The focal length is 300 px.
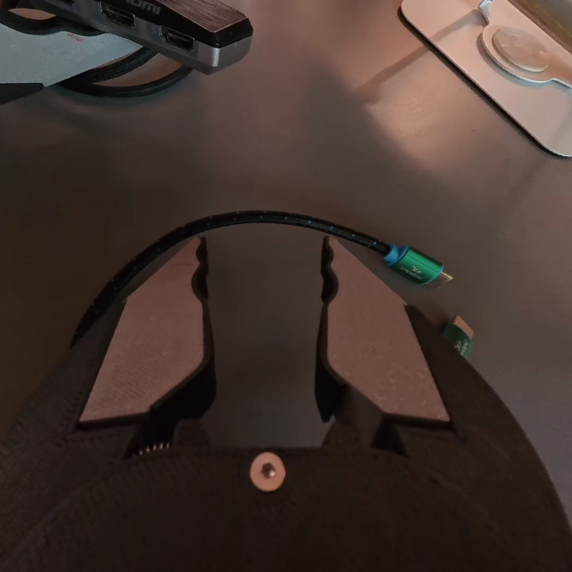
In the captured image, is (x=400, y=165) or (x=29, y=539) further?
(x=400, y=165)

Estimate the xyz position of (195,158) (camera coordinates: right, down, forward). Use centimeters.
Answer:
(-6.0, -8.4, 18.4)

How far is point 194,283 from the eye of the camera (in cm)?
9.9

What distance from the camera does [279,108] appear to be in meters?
0.215

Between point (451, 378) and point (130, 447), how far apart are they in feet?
0.234

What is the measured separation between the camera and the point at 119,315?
84 mm

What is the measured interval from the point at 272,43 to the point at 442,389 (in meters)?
0.283

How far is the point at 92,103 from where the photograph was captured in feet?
0.580

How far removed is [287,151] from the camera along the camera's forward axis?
20.5 cm

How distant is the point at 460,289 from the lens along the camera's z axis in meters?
0.205

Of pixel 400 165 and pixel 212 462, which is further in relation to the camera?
pixel 400 165

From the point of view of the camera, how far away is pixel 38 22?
4.71 inches

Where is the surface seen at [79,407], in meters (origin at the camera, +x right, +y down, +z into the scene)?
(-0.044, 0.025, 0.062)

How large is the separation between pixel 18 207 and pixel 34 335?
0.071 meters

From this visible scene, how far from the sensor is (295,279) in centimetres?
17.7

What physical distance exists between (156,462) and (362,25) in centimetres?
37.0

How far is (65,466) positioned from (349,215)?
0.614 ft

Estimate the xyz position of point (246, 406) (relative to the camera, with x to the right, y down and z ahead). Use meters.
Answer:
(-0.020, 0.058, 0.149)

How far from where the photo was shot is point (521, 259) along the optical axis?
8.92 inches

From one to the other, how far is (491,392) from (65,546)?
0.274 feet
